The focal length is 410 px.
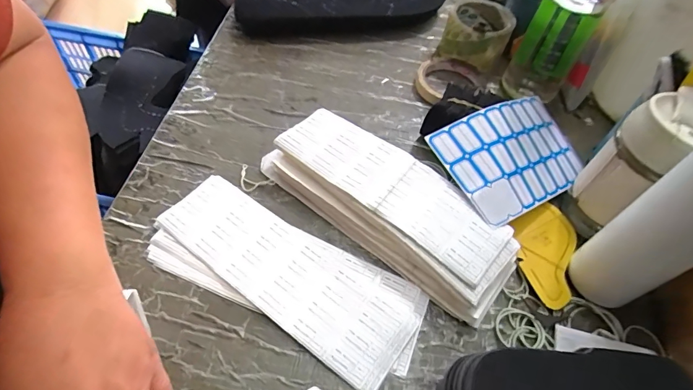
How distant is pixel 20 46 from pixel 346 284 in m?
0.319

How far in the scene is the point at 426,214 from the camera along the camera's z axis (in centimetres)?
39.6

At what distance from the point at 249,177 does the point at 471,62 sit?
1.190 feet

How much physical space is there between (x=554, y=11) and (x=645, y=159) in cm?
26.2

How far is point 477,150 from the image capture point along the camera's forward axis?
1.425 feet

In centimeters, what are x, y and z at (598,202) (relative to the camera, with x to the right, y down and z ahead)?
(25.1, 0.8, 41.1)

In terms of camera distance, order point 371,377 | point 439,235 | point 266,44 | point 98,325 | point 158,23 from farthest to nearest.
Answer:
1. point 158,23
2. point 266,44
3. point 439,235
4. point 371,377
5. point 98,325

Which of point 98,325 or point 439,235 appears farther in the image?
point 439,235

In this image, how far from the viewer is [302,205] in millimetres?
446

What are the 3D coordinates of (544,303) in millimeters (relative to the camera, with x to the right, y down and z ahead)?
(189, 103, 392)

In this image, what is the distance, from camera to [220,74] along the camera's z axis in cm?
54.8

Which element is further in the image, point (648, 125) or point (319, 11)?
point (319, 11)

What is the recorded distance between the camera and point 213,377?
33.7 centimetres

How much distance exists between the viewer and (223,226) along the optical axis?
411 millimetres

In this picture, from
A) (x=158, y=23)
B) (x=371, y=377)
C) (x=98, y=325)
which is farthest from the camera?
(x=158, y=23)

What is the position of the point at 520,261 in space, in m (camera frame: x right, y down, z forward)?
(0.176, 0.068, 0.417)

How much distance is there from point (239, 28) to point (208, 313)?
428 millimetres

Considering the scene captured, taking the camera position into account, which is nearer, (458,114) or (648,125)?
(648,125)

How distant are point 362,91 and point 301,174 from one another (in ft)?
0.592

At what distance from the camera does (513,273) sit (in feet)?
1.364

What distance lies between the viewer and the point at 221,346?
1.157 ft

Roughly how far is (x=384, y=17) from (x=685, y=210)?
0.461m

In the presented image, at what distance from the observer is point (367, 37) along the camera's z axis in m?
0.631
